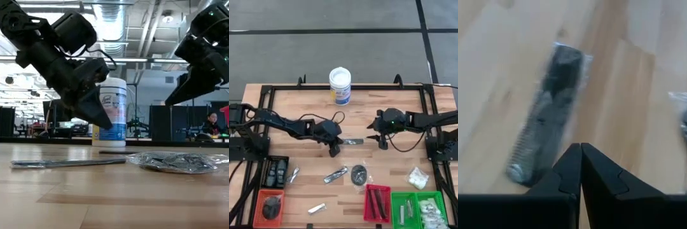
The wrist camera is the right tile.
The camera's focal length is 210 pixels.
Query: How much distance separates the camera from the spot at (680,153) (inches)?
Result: 7.4 in
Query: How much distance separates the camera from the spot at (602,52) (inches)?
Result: 8.0 in
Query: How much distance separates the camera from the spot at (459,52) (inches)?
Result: 6.2 in
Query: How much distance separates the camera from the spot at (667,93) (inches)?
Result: 8.3 in
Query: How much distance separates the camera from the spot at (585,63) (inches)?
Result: 7.6 in
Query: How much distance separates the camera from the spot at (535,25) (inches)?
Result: 7.5 in
